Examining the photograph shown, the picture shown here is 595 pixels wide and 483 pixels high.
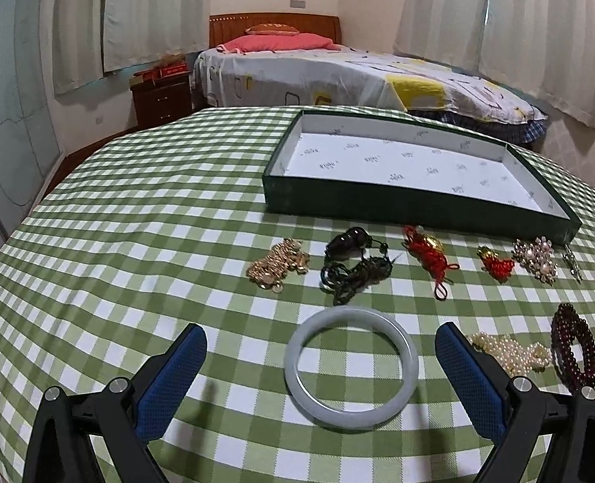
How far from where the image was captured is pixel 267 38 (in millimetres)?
1721

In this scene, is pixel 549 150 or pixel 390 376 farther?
pixel 549 150

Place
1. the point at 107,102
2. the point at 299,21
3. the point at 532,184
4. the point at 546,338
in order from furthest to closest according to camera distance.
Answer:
the point at 299,21, the point at 107,102, the point at 532,184, the point at 546,338

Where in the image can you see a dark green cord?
[353, 269]

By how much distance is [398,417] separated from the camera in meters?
0.11

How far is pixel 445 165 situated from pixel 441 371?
0.28 m

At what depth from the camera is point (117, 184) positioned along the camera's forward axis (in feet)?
0.96

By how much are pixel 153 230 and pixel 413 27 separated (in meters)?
2.35

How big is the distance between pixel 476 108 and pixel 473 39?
1.16m

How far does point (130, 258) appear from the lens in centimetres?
19.4

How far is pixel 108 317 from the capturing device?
152 millimetres

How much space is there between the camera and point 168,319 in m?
0.15

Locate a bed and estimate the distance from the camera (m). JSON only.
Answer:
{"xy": [366, 72], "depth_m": 0.573}

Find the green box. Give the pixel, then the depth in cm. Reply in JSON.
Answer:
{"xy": [366, 197], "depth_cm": 20.8}

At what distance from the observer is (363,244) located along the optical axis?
7.62 inches

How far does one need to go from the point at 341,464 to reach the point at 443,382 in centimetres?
6.9

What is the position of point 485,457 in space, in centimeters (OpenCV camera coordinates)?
(9.2, 10.9, 8.2)

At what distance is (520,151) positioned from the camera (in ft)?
1.59

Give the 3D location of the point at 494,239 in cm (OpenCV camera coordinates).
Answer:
(18.0, -0.3, 20.7)

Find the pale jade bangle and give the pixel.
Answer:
(353,419)

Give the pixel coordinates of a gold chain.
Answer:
(279, 265)

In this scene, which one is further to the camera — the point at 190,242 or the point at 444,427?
the point at 190,242
